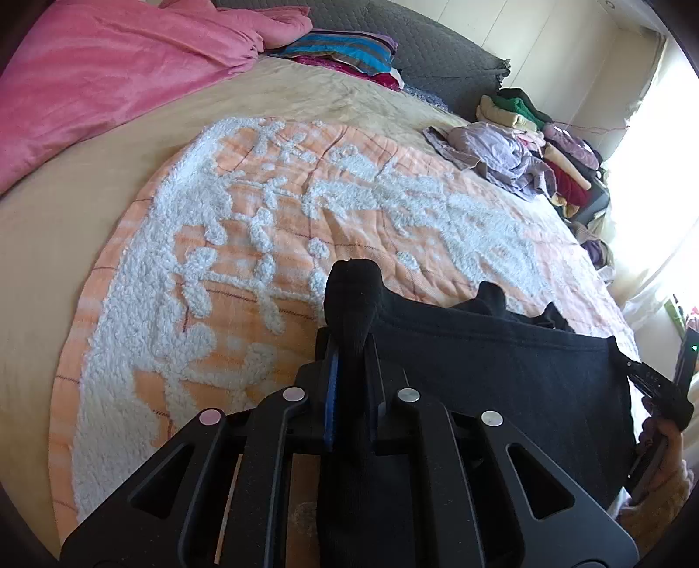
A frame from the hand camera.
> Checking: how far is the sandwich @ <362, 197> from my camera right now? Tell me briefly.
The camera can't see the sandwich from here.
> Estimate how far the point at <548, 324> lies from the point at <312, 507> in the physical scene. Tell me briefly.
approx 10.6 inches
